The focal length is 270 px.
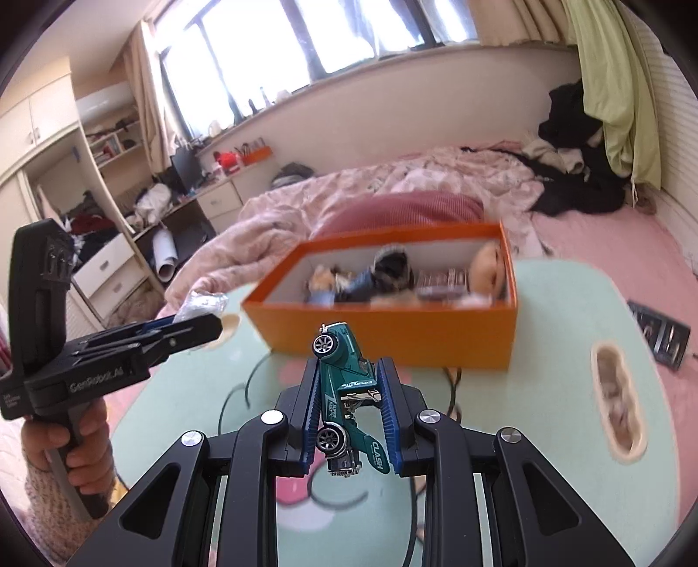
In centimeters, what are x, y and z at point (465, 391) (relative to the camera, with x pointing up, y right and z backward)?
(-7.1, 8.5, -17.4)

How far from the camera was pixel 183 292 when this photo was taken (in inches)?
22.50

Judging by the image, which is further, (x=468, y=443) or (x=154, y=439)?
(x=154, y=439)

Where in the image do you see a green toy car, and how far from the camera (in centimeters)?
(347, 380), 11.0 centimeters

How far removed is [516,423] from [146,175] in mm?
1966

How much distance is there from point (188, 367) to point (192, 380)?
3.1 cm

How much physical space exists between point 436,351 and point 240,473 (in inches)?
6.43

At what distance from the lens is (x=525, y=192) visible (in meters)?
0.601

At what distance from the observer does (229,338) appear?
32.1 cm

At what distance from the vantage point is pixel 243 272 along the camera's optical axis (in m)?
0.544

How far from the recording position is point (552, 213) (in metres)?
0.538

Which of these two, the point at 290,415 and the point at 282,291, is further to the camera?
the point at 282,291

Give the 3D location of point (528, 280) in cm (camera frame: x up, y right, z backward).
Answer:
(1.3, 19.0, -23.9)

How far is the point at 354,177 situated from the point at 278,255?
473mm

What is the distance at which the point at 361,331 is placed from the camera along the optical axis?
7.96 inches

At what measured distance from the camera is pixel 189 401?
9.72 inches

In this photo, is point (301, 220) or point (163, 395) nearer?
point (163, 395)

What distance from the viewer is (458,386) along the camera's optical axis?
0.179 meters
